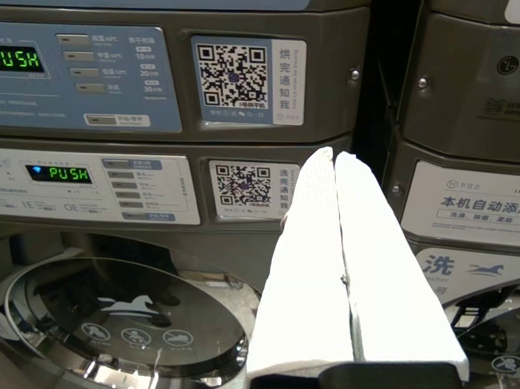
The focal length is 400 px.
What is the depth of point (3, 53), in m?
0.35
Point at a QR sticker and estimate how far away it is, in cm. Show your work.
Pixel: (233, 64)
Endpoints: (200, 76), (267, 76)
Size in pixels = 267 - 200 = 67 px
True size: about 6.2 cm
Depth = focal length * true size / size in pixels = 400 * 6.2 / 67 = 37.0 cm
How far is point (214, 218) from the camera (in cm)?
48.7
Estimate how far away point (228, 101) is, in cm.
38.0
